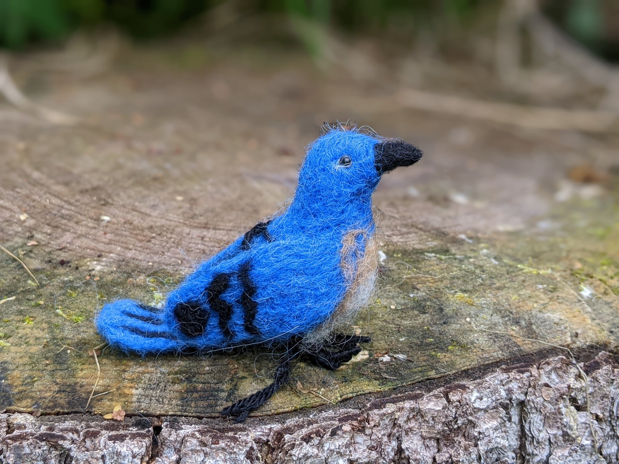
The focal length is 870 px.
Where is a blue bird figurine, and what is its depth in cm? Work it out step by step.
Location: (281, 271)
Edges: (137, 352), (420, 152)
Span in the image = √((420 - 137)² + (352 - 152)²) = 347 px
True span ≈ 10.0 cm
Depth = focal length × true span / span in the image = 870 × 10.0 / 347 = 25.1 cm
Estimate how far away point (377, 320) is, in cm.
27.2
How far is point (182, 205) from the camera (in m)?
0.322
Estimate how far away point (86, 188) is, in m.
0.322
